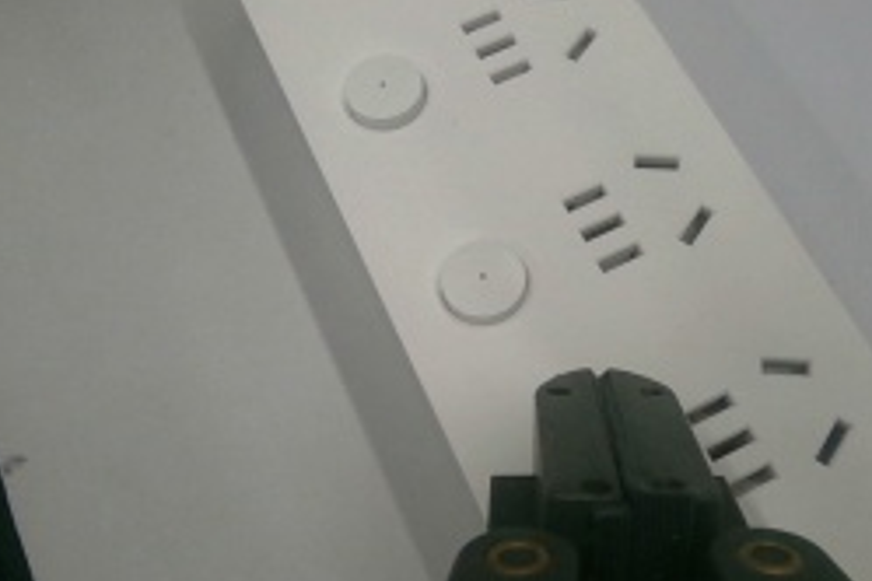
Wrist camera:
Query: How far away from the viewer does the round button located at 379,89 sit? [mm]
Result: 137 mm
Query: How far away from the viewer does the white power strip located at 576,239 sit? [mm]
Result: 128 mm
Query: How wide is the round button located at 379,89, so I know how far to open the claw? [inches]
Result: 0.6 in
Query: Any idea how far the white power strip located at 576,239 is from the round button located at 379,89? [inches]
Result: 1.8 in
